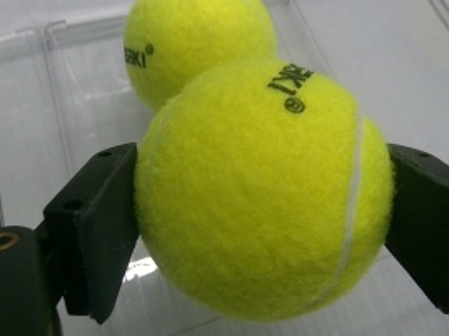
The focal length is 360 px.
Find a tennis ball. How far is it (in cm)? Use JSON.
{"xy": [189, 35], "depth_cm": 12.2}
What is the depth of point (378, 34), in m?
0.223
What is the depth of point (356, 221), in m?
0.066
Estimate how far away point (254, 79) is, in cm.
6.8
